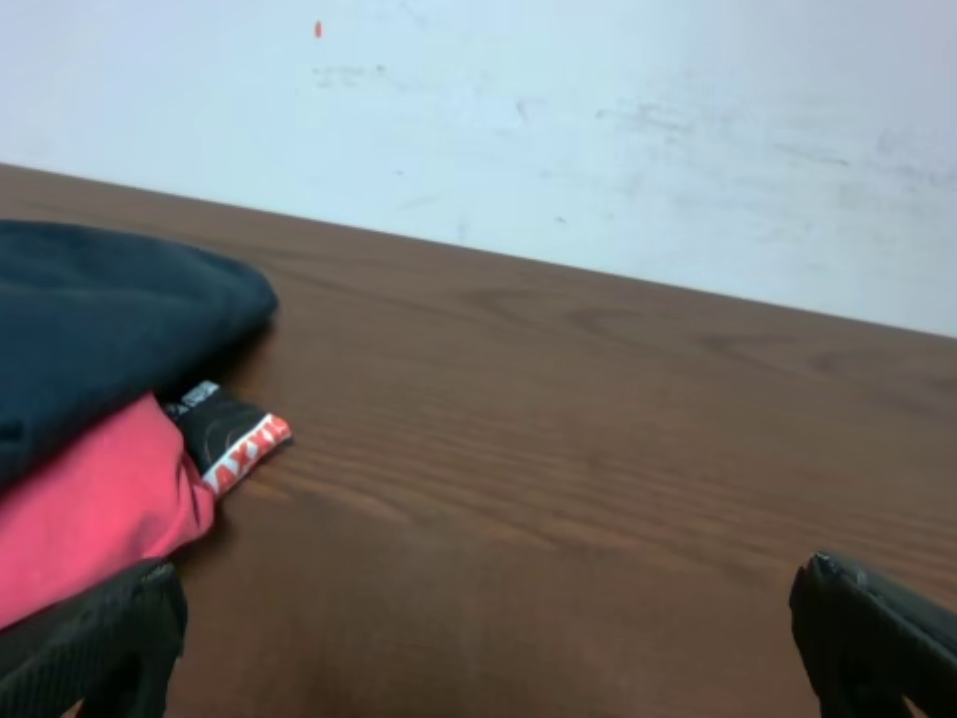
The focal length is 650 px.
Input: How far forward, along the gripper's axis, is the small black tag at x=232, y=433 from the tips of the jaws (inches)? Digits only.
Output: 7.9
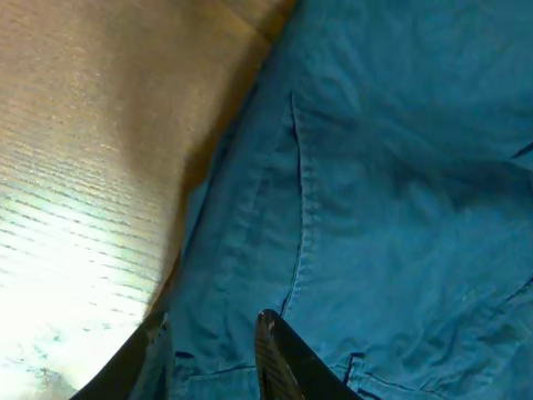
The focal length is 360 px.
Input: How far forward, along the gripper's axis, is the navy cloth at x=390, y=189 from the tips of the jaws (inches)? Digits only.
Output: 5.8
